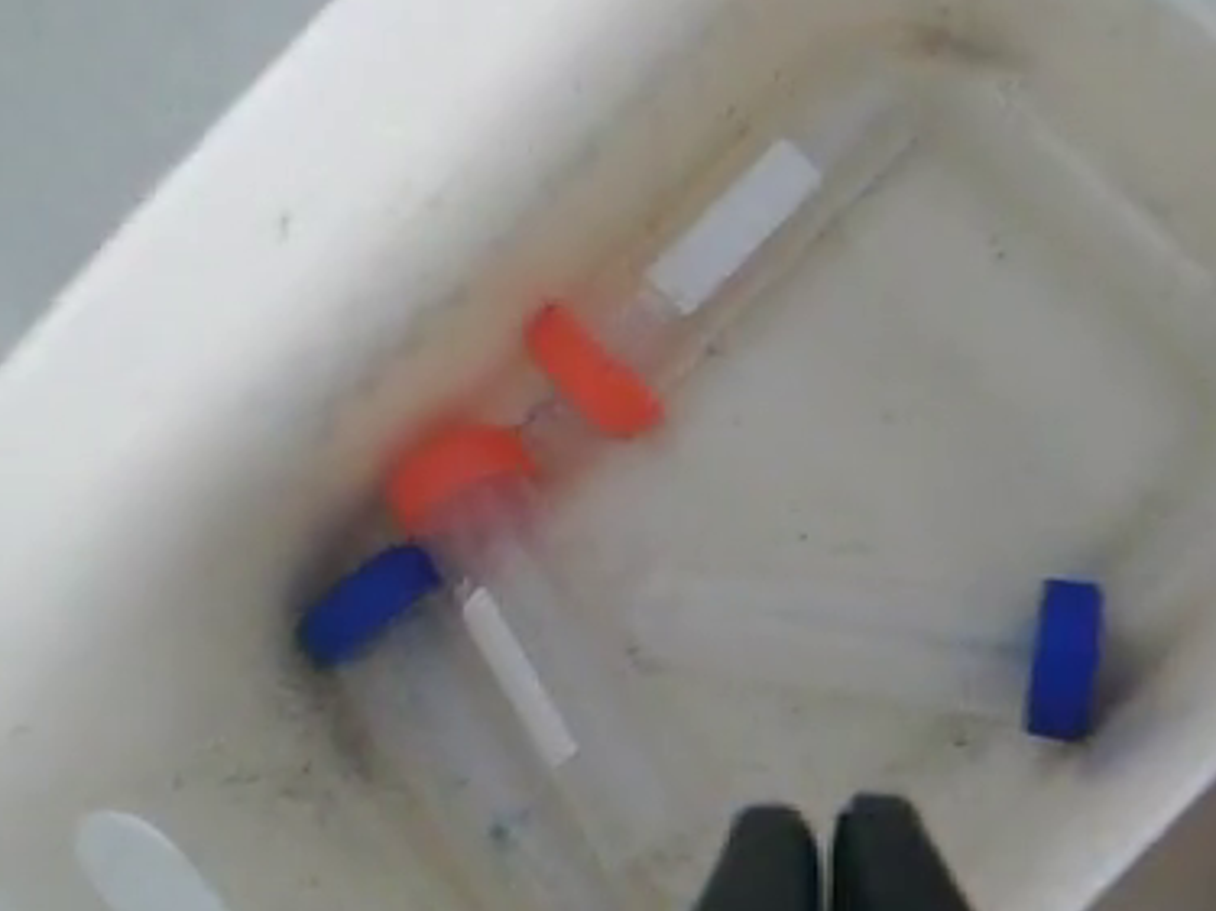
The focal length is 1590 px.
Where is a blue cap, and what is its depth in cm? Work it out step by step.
Pixel: (397, 578)
Edge pixels: (306, 654), (424, 553)
Size in the image = sqrt((424 - 306)**2 + (654 - 553)**2) = 155 px
True size ~ 3.6 cm
Depth = focal length * true size / size in the image = 1590 * 3.6 / 155 = 36.9 cm
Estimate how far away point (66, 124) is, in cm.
42.6
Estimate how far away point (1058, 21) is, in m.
0.327
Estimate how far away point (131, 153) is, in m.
0.422
